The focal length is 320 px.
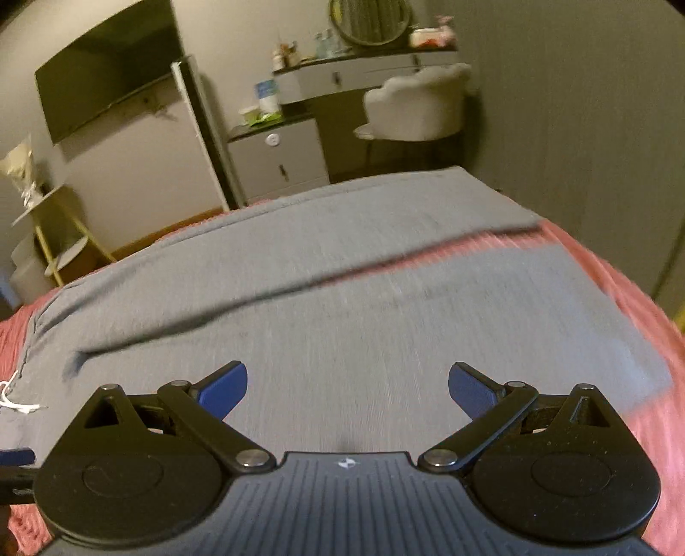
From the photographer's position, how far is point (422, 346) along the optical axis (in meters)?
0.288

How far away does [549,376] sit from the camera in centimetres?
23.6

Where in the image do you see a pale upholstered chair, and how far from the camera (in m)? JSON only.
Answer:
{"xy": [420, 107], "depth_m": 1.090}

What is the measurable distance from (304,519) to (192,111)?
5.459ft

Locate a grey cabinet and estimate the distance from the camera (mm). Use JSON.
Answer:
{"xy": [278, 158], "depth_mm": 1341}

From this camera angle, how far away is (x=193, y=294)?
0.399 m

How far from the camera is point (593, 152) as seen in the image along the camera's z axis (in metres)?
0.731

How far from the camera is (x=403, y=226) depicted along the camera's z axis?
439 mm

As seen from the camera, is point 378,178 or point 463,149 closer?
point 378,178

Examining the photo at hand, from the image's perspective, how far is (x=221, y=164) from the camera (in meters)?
1.437

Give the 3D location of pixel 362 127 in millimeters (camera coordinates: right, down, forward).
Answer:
(68, -767, 1361)

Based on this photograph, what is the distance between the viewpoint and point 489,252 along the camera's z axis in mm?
366

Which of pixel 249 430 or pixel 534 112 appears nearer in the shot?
pixel 249 430

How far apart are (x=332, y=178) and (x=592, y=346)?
1.492 metres

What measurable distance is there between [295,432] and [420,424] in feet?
0.344

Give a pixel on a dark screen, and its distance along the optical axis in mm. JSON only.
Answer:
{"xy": [107, 90], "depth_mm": 1113}

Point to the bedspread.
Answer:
[642,342]

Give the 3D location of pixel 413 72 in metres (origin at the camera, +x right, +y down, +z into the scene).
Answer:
(0.304, -1.022, 1.215)

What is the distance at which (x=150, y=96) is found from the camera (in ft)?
4.249

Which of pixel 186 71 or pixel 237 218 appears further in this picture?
pixel 186 71

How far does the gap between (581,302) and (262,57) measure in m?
1.728
